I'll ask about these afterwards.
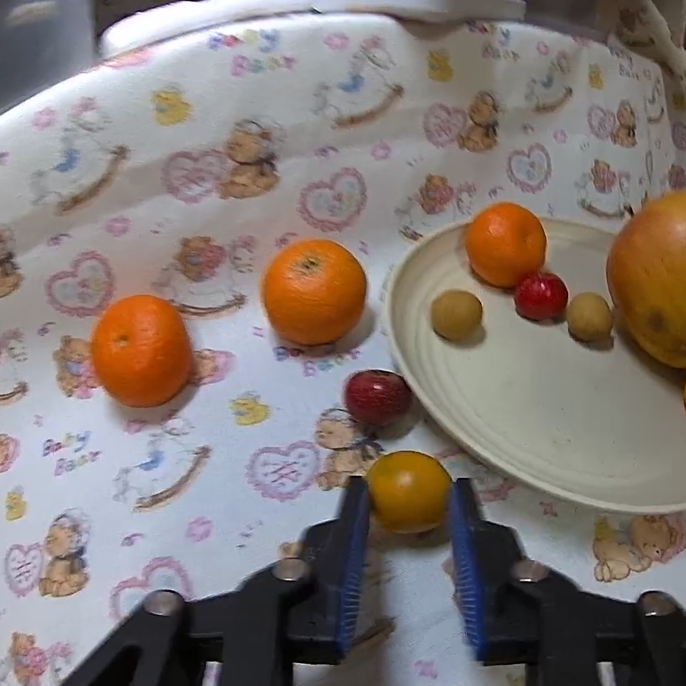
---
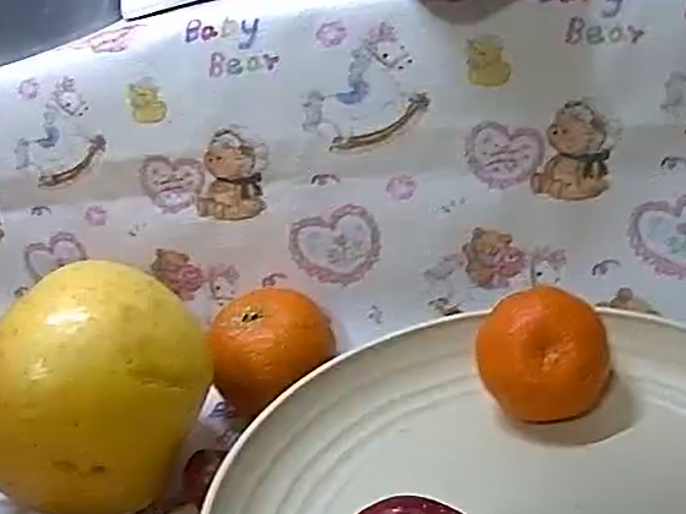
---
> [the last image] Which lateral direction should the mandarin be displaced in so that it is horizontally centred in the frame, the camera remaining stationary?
Left.
